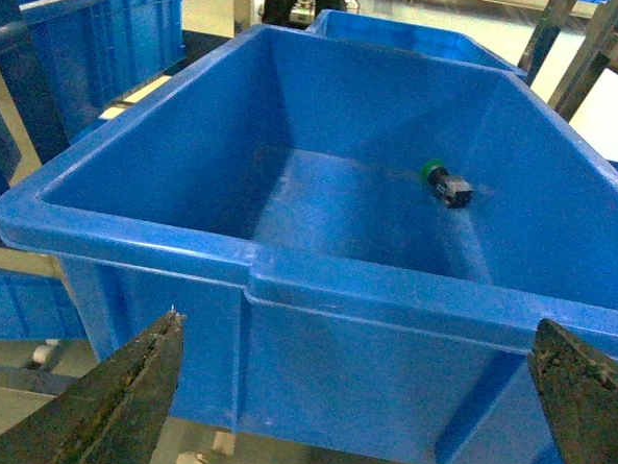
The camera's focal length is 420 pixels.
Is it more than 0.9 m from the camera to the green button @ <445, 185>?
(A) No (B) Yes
A
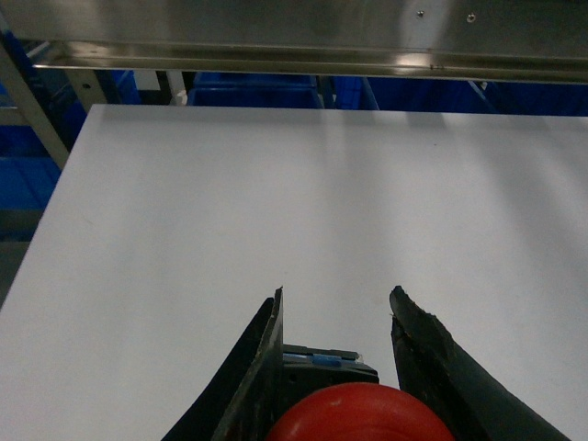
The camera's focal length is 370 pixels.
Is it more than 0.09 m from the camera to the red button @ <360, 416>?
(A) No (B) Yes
A
